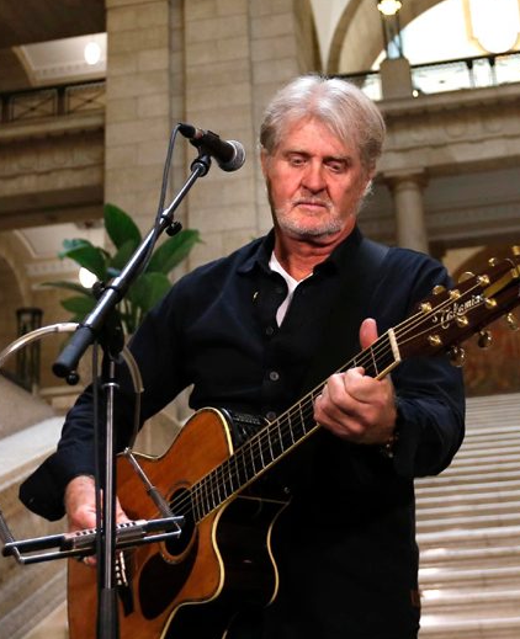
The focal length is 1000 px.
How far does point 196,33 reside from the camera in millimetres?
14588

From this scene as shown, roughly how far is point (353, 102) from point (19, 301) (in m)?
21.0

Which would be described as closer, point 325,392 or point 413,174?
point 325,392

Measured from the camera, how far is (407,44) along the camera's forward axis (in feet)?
80.3

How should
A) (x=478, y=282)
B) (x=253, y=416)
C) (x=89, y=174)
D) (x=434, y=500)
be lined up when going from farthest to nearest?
(x=89, y=174), (x=434, y=500), (x=253, y=416), (x=478, y=282)

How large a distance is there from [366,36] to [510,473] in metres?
15.4

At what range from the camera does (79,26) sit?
669 inches

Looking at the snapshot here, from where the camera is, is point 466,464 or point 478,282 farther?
point 466,464

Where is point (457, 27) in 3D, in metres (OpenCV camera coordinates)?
(4.91, -7.25, 24.74)

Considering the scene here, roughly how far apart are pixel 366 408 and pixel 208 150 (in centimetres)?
108

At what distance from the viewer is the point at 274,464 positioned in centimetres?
199

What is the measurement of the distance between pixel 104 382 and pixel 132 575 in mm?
494

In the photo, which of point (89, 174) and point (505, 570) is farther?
point (89, 174)

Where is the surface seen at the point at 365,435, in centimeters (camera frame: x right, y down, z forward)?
(19, 21, 176)

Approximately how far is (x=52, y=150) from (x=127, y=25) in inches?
88.8

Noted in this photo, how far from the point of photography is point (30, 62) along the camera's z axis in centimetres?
2063

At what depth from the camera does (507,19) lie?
2434 cm

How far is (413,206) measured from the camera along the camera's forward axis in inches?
609

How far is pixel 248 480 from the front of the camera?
1999 mm

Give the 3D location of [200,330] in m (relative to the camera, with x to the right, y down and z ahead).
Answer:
(-0.14, 0.03, 2.32)

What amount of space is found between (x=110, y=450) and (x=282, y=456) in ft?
1.11

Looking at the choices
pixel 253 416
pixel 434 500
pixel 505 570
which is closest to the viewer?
pixel 253 416

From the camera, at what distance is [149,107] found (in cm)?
1453
